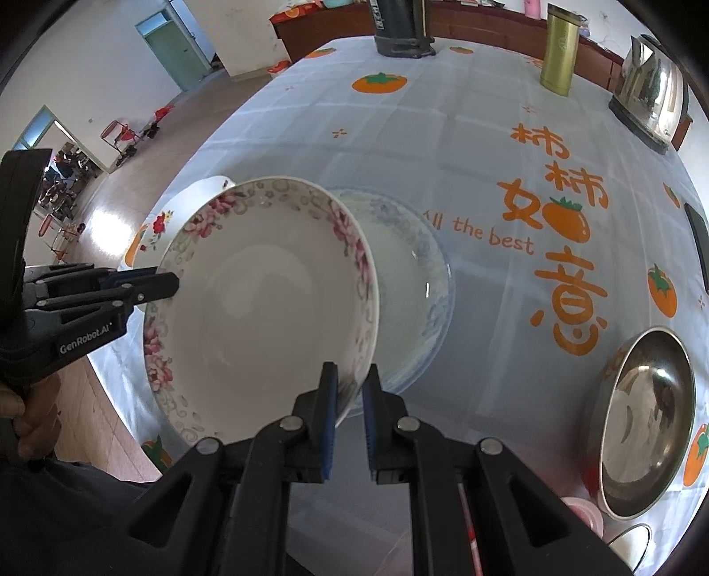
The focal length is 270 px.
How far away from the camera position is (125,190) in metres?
2.428

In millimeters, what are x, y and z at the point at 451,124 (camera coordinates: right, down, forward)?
(125, -213, 255)

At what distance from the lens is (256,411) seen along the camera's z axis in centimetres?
14.7

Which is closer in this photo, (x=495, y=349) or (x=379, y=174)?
(x=495, y=349)

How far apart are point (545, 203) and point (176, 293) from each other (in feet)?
1.078

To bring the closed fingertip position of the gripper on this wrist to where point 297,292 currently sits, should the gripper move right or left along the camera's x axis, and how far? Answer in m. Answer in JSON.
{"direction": "left", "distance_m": 0.030}

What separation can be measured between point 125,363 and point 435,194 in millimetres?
401

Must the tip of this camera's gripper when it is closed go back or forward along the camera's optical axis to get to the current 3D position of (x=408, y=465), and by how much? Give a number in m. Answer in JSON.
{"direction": "back", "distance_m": 0.065}

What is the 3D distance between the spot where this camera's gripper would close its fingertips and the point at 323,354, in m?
0.021

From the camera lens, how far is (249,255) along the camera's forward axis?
0.568 feet

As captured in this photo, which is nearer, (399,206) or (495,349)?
(495,349)

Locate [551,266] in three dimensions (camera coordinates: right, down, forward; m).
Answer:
(0.168, -0.031, 0.175)

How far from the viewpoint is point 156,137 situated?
284.7 centimetres

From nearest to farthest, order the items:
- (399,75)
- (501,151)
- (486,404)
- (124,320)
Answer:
(124,320) < (486,404) < (501,151) < (399,75)

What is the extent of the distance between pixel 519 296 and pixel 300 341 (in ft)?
0.524

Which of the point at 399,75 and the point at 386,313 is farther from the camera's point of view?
the point at 399,75

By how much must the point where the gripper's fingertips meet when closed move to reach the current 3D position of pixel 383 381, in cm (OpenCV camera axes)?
(2.2, 1.2, 3.6)

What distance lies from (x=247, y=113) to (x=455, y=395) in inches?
21.09

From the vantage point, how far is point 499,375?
16.1 cm

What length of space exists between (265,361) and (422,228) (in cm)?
13.8

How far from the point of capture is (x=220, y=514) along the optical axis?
0.164ft

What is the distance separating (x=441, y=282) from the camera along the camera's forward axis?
0.167 meters

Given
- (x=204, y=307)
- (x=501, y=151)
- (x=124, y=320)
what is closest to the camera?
(x=124, y=320)

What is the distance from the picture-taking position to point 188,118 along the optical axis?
2.660m

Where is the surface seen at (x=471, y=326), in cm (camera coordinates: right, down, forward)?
(8.8, 1.7, 17.8)

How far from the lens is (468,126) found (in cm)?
24.9

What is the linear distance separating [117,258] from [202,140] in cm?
144.8
